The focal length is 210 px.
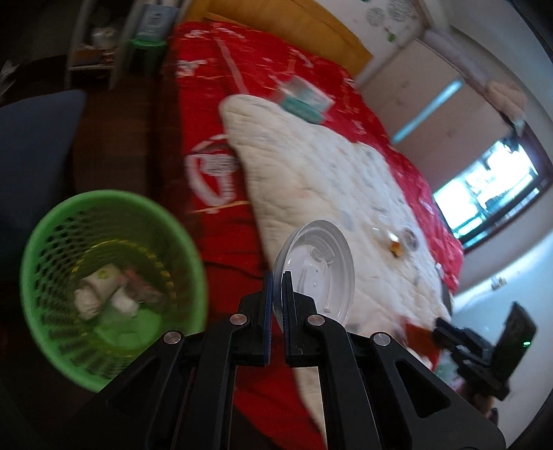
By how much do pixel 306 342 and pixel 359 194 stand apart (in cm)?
49.0

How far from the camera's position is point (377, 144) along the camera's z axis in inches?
47.31

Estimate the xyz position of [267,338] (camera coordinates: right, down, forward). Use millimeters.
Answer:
(-4, 43, 72)

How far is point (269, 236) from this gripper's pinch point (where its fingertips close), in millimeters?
162

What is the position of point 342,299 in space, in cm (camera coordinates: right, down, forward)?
(5.4, 6.4, 16.6)

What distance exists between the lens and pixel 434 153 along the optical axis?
1610mm

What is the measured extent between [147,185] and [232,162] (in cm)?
59.3

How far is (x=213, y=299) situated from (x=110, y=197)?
20.7 cm

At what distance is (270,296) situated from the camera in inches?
3.82

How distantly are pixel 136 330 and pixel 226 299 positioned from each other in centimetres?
27.3

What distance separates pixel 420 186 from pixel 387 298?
130.7 centimetres

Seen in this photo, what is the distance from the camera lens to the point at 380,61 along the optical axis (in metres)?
1.709

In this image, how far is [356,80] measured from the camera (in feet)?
6.259

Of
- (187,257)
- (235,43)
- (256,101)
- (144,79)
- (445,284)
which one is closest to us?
(187,257)

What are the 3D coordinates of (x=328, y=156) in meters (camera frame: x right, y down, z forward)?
(0.125, -0.164, 0.501)

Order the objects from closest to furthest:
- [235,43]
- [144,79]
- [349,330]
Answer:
[349,330] → [235,43] → [144,79]

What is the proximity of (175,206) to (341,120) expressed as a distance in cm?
84.4

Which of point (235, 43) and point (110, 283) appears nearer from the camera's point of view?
point (110, 283)

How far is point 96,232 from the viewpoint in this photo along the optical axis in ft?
0.860

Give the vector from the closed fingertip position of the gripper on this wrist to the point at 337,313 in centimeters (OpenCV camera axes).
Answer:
(4.9, 3.9, 2.9)

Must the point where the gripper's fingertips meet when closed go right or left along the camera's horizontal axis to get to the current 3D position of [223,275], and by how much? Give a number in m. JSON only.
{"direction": "left", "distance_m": 0.077}

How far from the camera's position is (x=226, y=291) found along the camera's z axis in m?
0.277

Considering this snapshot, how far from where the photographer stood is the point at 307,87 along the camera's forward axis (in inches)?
19.90

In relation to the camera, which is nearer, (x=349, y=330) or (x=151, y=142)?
(x=349, y=330)

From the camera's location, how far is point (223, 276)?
28.6 centimetres

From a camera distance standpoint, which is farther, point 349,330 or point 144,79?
point 144,79

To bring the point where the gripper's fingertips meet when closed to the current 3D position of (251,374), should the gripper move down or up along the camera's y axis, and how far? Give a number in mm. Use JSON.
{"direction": "down", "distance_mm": 148}
